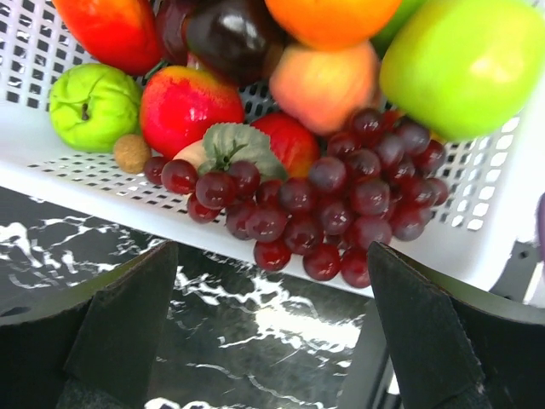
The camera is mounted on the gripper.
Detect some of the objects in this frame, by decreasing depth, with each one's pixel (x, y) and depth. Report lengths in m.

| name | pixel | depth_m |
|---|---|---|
| green apple | [92, 106] | 0.227 |
| red apple | [296, 147] | 0.220 |
| red apple | [179, 104] | 0.213 |
| green apple | [381, 41] | 0.204 |
| peach | [320, 89] | 0.201 |
| white plastic basket | [496, 181] | 0.191 |
| dark purple fruit | [238, 42] | 0.187 |
| red grape bunch | [374, 181] | 0.168 |
| orange fruit | [321, 25] | 0.161 |
| green apple | [461, 69] | 0.156 |

